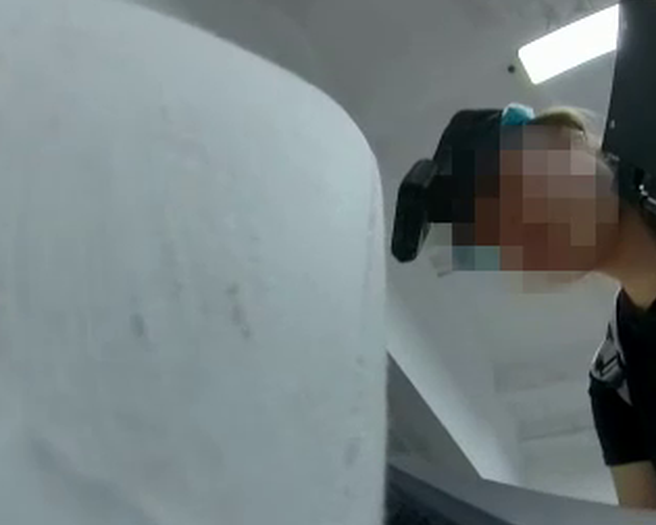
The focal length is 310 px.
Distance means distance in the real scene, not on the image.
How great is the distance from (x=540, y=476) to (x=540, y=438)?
0.428m

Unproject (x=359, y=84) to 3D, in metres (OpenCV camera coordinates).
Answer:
(0.229, -1.388, 2.309)

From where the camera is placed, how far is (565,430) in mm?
2553

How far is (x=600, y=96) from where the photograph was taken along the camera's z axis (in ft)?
5.463

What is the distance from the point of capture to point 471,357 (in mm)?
2627

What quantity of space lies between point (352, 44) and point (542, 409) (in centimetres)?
377.5

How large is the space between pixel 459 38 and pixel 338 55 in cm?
89.4

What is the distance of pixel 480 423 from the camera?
235.1 cm

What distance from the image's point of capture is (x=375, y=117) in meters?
2.379

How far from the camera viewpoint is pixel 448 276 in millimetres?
2472

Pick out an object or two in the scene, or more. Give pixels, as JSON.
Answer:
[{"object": "shade", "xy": [30, 313]}]

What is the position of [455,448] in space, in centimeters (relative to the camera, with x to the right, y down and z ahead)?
(97.5, 141.7, 203.6)

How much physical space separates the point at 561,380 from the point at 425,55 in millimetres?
3051

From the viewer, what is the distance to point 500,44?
5.961ft

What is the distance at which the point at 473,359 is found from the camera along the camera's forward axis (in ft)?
8.654
